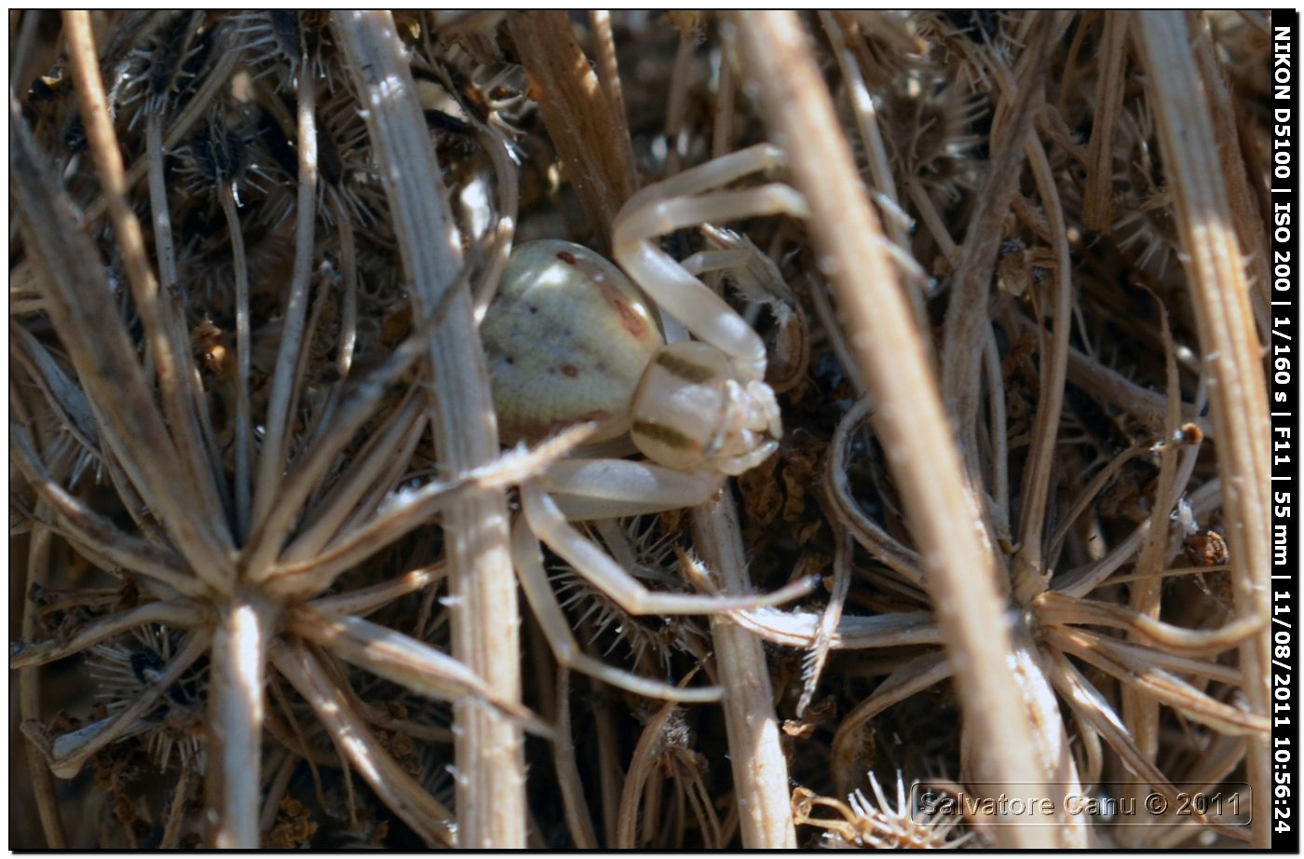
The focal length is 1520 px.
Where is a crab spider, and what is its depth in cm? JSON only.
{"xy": [634, 391], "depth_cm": 4.3}
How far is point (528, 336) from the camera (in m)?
0.04
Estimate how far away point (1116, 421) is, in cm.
4.7
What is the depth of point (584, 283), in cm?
4.3
